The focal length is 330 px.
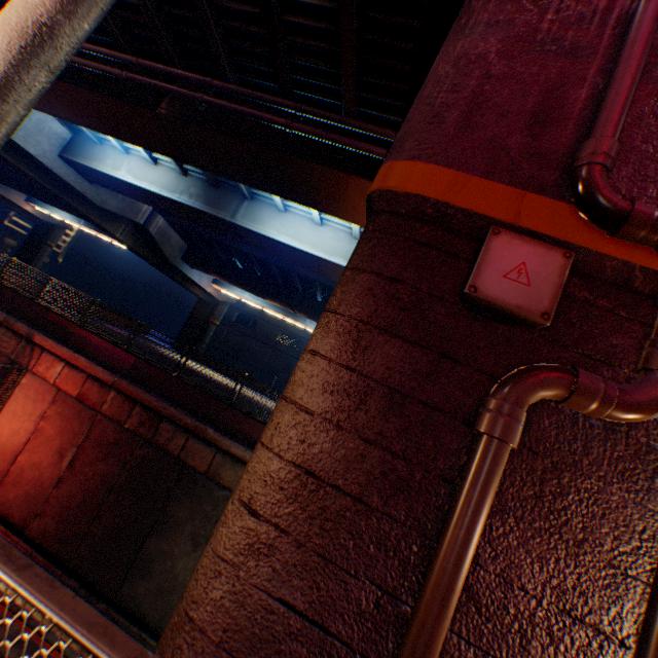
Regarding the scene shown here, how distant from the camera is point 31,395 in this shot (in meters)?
12.8

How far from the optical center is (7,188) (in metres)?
36.0

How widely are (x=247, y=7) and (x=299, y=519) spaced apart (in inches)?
378

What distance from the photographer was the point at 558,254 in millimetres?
2371

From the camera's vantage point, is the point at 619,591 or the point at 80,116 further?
the point at 80,116

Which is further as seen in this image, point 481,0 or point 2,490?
point 2,490

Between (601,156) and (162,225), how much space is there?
2676 cm

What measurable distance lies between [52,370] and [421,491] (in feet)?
51.4

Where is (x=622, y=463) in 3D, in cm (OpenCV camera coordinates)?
(192, 88, 215)

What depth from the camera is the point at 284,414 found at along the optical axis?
8.36 ft

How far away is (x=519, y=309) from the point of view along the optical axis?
7.55 ft

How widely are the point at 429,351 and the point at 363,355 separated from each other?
49 centimetres

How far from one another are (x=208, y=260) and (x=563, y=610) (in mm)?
28280

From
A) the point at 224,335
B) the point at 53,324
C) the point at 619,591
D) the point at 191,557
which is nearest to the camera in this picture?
the point at 619,591

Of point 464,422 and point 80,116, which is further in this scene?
point 80,116

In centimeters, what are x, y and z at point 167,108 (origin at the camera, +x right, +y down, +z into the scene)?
(-446, -608, 907)

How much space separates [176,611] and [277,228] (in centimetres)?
1324

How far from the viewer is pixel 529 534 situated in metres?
2.11

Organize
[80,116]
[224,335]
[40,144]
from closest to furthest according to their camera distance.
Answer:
[80,116] → [40,144] → [224,335]

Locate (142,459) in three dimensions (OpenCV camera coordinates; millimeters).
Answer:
(-6602, 4602, 11641)

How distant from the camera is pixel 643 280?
7.88 feet

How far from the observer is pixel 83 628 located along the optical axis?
725 mm

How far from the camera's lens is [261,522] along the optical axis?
7.61 ft
